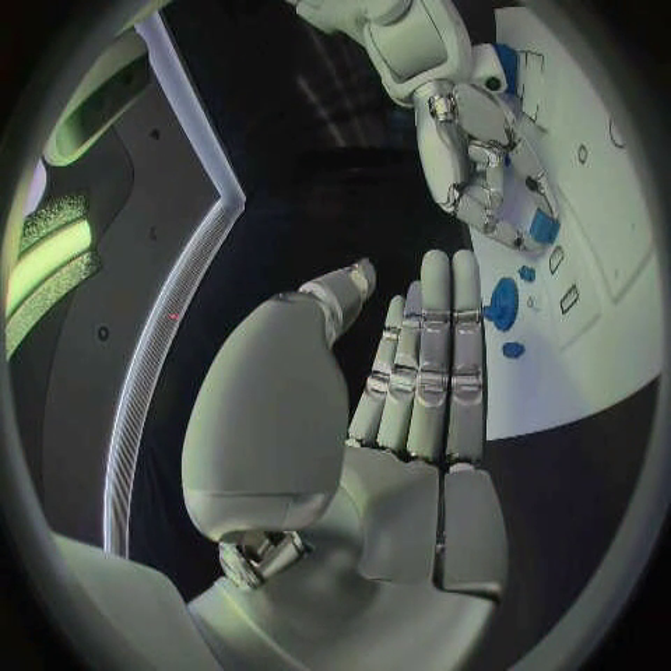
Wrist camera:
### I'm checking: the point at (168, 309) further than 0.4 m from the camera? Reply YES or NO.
YES

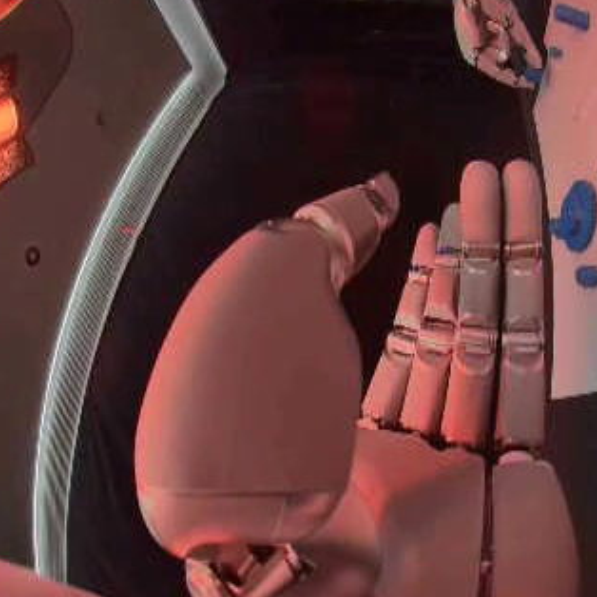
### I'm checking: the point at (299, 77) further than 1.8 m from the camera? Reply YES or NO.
NO

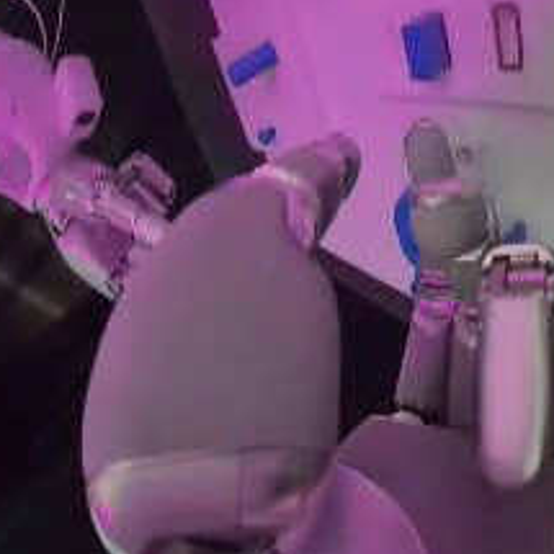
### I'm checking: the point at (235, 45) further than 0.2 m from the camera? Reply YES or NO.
YES

